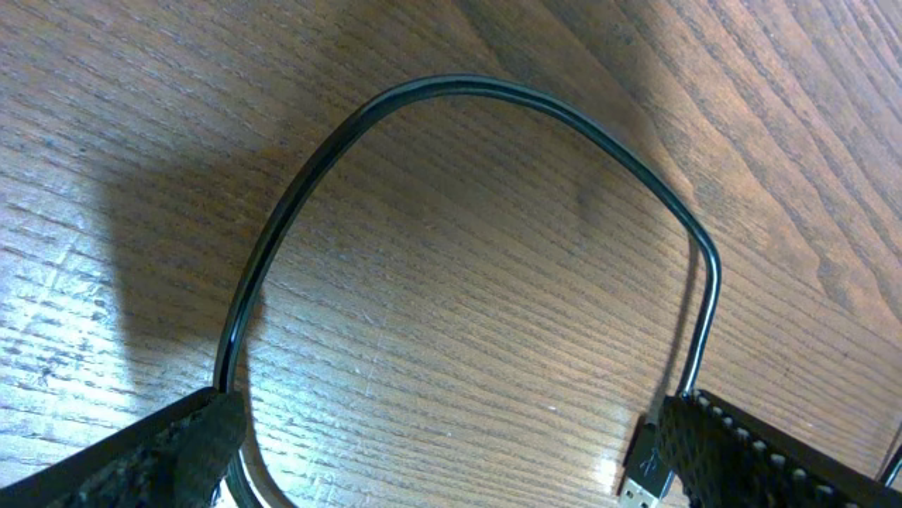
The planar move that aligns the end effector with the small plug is 3 inches right and 3 inches down.
